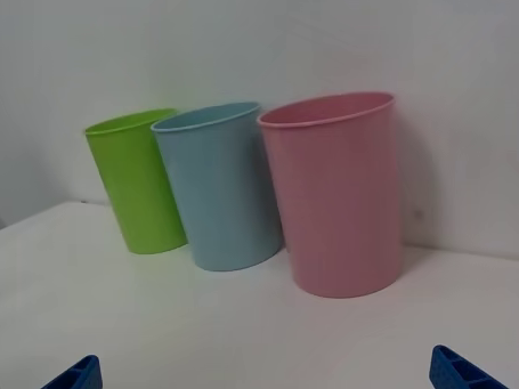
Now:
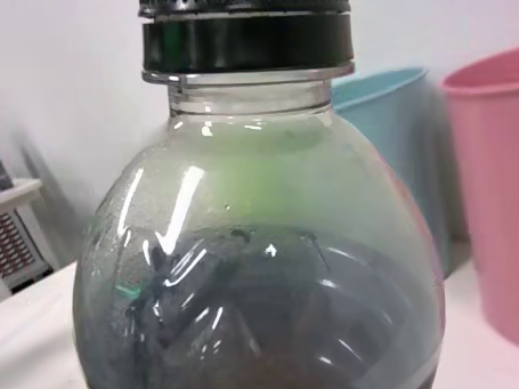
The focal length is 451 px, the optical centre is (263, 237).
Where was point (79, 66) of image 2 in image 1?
out of view
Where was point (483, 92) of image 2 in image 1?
[274, 127]
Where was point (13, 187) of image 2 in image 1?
out of view
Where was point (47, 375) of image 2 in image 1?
out of view
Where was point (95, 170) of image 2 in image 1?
out of view
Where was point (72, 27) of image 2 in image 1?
out of view
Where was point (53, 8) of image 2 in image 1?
out of view
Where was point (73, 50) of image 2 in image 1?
out of view
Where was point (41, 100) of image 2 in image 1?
out of view
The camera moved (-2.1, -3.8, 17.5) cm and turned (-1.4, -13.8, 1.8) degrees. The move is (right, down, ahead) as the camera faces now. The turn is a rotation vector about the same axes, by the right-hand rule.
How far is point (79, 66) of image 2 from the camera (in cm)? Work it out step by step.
In image 1: out of view, so can't triangulate
Depth by eye ≈ 116.8 cm
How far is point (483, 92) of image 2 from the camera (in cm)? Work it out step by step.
In image 1: (274, 127)
Lens distortion: small
Without the rotation = (274, 127) rotated by (1.4, 13.8, -1.8) degrees = (382, 109)
Disparity in x = 382 − 483 = -101 px
Pixels from centre = 382 − 263 = 119 px
Depth = (focal length × move right − pixels from centre × move ahead) ÷ disparity = (451 × (-2.1) − 119 × 17.5) ÷ (-101) = (-947.1 − 2082.5) ÷ (-101) = -3029.6 ÷ (-101) = 30.0 cm
